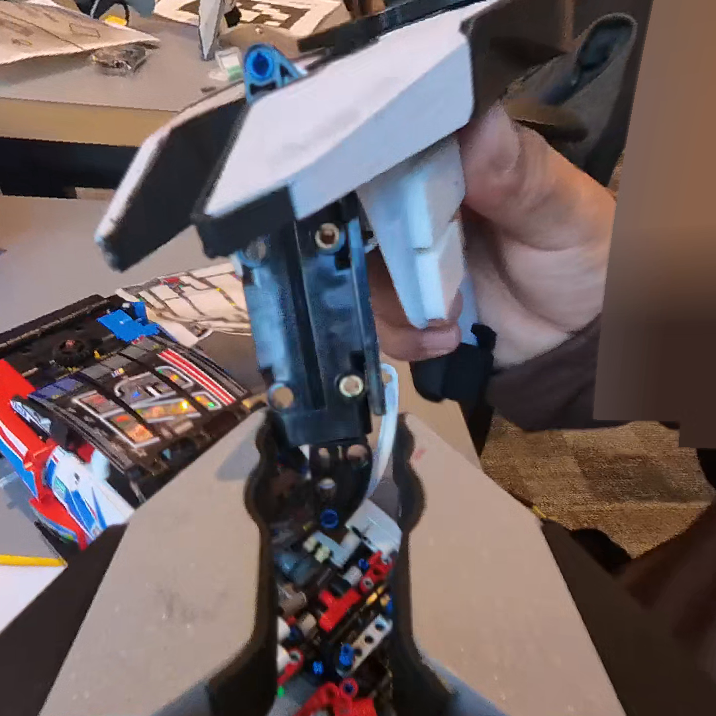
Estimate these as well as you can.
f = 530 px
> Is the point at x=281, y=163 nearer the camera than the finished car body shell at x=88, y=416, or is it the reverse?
The point at x=281, y=163.
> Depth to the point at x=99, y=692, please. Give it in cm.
Approx. 5.8 cm.
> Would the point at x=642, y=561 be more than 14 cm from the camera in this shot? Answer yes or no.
Yes.
